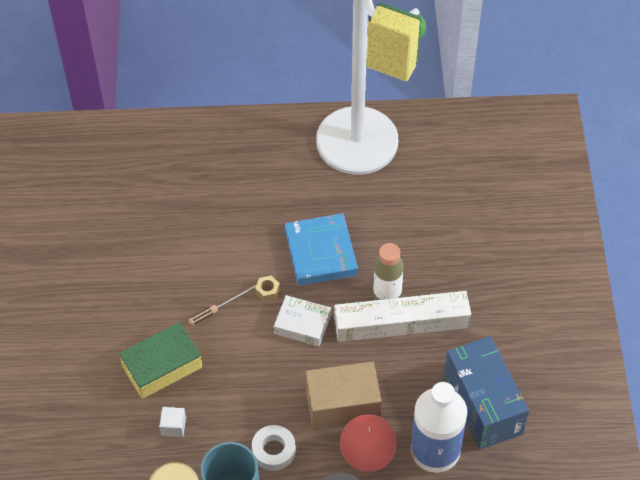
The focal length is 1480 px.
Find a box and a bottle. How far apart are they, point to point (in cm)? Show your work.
Box: at (342, 394), depth ≈ 206.8 cm
Bottle: at (388, 273), depth ≈ 214.8 cm
Gap in the image plane ≈ 18.1 cm
Depth gap = 214.8 − 206.8 = 8.0 cm
Straight-line distance = √(gap in the image plane² + depth gap²) = √(18.1² + 8.0²) = 19.8 cm
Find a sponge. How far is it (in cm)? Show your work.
Location: (160, 360)
Edges: (128, 376), (192, 343)
Span in pixels = √((192 − 128)² + (376 − 343)²) = 72 px
Actual span ≈ 10.3 cm
Distance = focal length × actual span / span in pixels = 1480 × 10.3 / 72 = 211.7 cm
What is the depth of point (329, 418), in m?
2.081
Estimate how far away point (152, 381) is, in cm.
211.2
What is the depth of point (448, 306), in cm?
217.3
